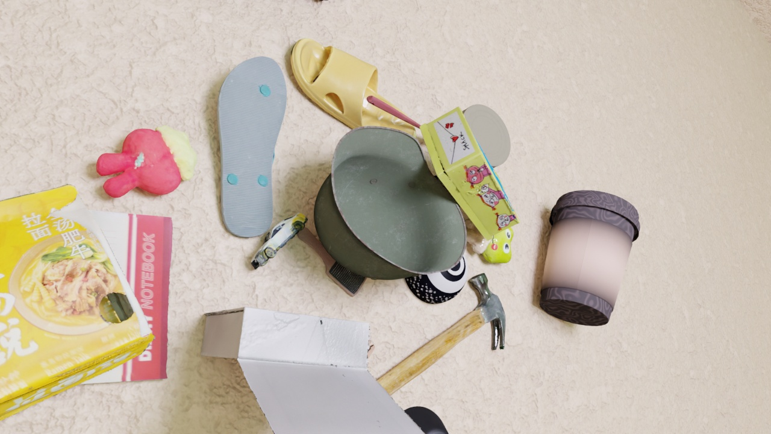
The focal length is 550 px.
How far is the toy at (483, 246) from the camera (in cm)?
103.5
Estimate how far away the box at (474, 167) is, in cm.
93.5
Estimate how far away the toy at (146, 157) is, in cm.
72.3
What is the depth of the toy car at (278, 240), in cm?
79.5
